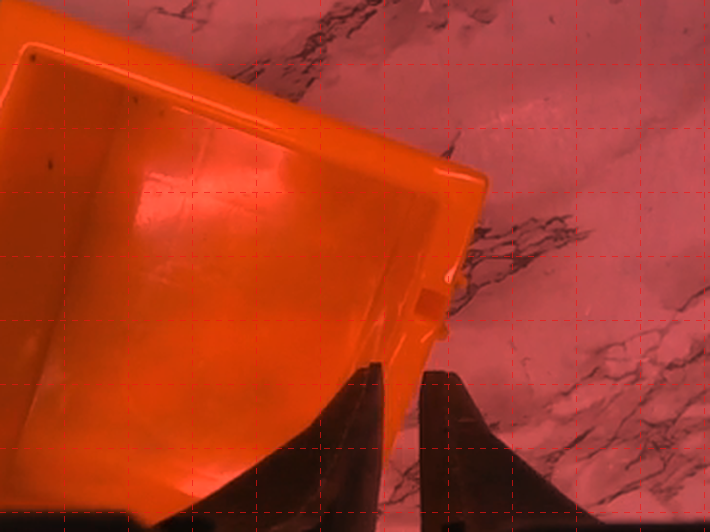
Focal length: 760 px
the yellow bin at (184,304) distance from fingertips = 5.3 in.
